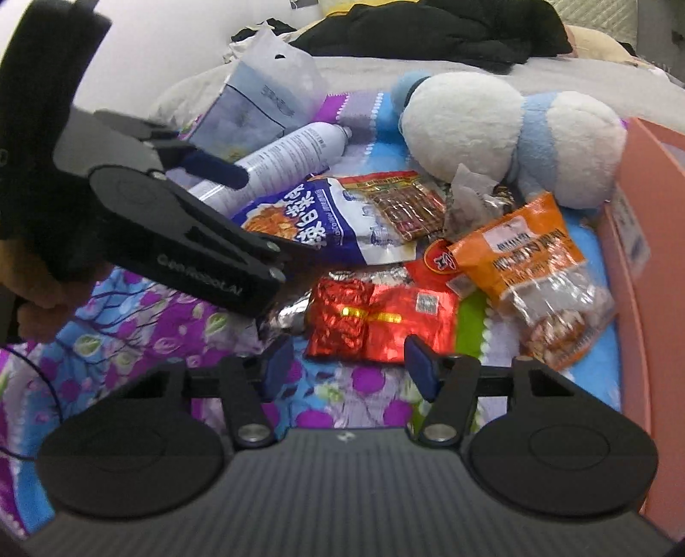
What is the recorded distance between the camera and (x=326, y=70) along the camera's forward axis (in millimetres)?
492

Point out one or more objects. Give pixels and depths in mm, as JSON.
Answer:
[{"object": "orange bag", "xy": [527, 257], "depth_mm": 187}, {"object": "flowered bedspread", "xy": [141, 339], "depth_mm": 215}, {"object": "pale plastic bag", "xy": [266, 99], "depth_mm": 300}, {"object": "shiny red packet", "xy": [381, 326], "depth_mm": 198}]

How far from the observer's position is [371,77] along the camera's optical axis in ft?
1.473

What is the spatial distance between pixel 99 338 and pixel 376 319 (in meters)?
0.246

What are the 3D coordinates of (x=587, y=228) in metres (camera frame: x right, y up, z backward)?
(0.217, 0.034, -0.228)

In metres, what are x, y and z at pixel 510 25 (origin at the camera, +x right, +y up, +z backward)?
(0.378, 0.554, -0.506)

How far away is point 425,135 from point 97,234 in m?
0.274

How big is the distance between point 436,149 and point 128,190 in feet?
0.829

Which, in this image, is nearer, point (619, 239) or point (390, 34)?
point (619, 239)

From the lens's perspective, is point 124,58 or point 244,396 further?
point 124,58

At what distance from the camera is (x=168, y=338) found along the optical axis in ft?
0.703

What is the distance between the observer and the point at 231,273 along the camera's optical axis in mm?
110

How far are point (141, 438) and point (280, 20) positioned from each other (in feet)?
7.041

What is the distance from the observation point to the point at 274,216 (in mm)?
248

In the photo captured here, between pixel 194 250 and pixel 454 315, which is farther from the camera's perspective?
pixel 454 315

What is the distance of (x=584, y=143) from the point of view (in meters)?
0.194

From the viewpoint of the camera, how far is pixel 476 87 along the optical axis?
248 millimetres

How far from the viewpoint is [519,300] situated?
173mm
